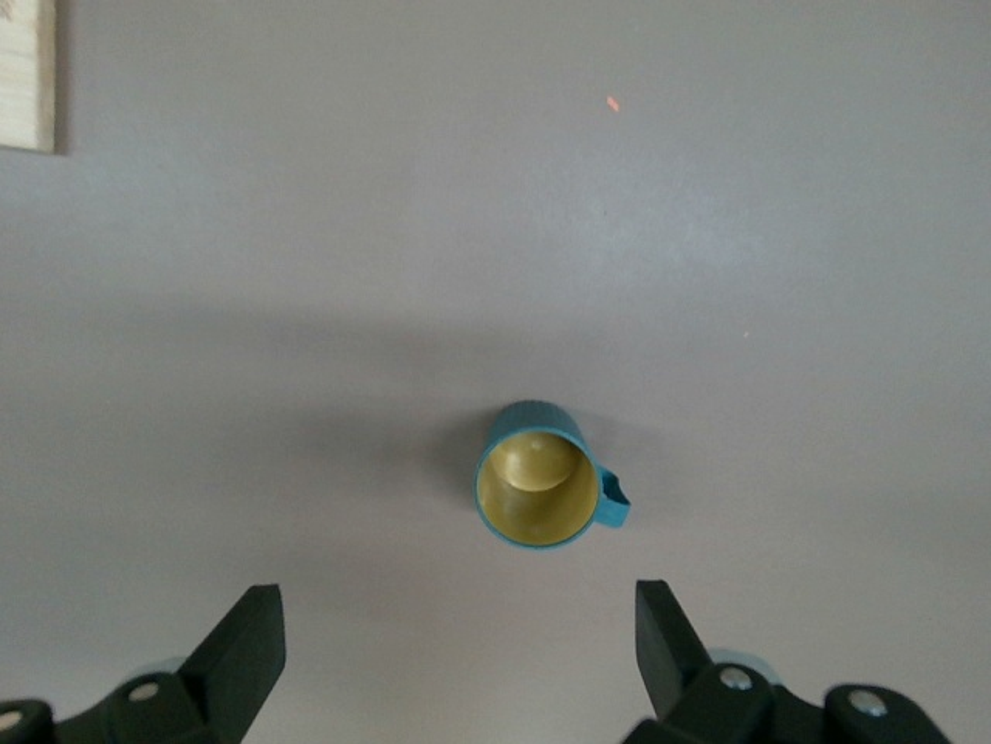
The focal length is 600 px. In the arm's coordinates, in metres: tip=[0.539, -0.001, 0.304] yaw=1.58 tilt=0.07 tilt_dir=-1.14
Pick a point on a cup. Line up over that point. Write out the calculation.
Cup: at (542, 487)
Spot straight below the gripper: (507, 393)
Offset right in the image ~ 0.026 m
Offset up in the image ~ -0.075 m
Image right, in the arm's axes = (cos(yaw), sin(yaw)) = (cos(1.58), sin(1.58)) = (-0.009, 1.000)
Image up, in the arm's axes = (-sin(yaw), cos(yaw)) = (-1.000, -0.009)
Move = offset right * image right + offset up * image up = 0.026 * (-0.009, 1.000) + (-0.075) * (-1.000, -0.009) = (0.075, 0.027) m
New position = tip + move = (0.539, -0.001) + (0.075, 0.027) = (0.614, 0.026) m
Length of the move = sqrt(0.075**2 + 0.027**2) = 0.080 m
Lined up before moving (within 0.02 m)? 0.080 >= 0.02, so no
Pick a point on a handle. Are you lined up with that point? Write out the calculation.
Handle: at (613, 504)
Spot straight below the gripper: (507, 393)
Offset right in the image ~ 0.072 m
Offset up in the image ~ -0.063 m
Image right, in the arm's axes = (cos(yaw), sin(yaw)) = (cos(1.58), sin(1.58)) = (-0.009, 1.000)
Image up, in the arm's axes = (-sin(yaw), cos(yaw)) = (-1.000, -0.009)
Move = offset right * image right + offset up * image up = 0.072 * (-0.009, 1.000) + (-0.063) * (-1.000, -0.009) = (0.062, 0.073) m
New position = tip + move = (0.539, -0.001) + (0.062, 0.073) = (0.601, 0.072) m
Length of the move = sqrt(0.062**2 + 0.073**2) = 0.096 m
Lined up (within 0.02 m)? 0.096 >= 0.02, so no
